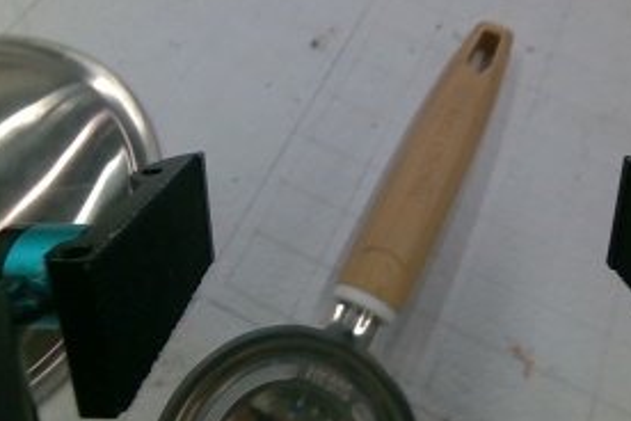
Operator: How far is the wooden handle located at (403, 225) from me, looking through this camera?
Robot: about 15.1 cm
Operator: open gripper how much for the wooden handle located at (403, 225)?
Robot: about 2.3 cm
